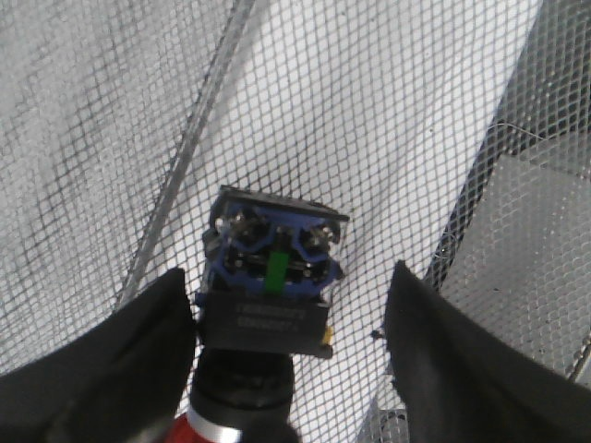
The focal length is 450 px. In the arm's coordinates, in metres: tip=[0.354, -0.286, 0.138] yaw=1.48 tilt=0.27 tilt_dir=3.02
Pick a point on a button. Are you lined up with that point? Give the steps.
Button: at (274, 268)
Spot straight below the gripper: (294, 328)
Gap right in the image ≈ -0.006 m
Gap up in the image ≈ 0.015 m
Image right, in the arm's axes = (cos(yaw), sin(yaw)) = (cos(1.48), sin(1.48)) = (0.091, 0.996)
Image up, in the arm's axes = (-sin(yaw), cos(yaw)) = (-0.996, 0.091)
Move = gap right × image right + gap up × image up = -0.006 × (0.091, 0.996) + 0.015 × (-0.996, 0.091) = (-0.015, -0.005) m
Target = tip + move = (0.354, -0.286) + (-0.015, -0.005) = (0.339, -0.291) m
Length of the move = √((-0.015)² + (-0.005)²) = 0.016 m
Lined up (within 0.02 m)? 0.016 < 0.02, so yes
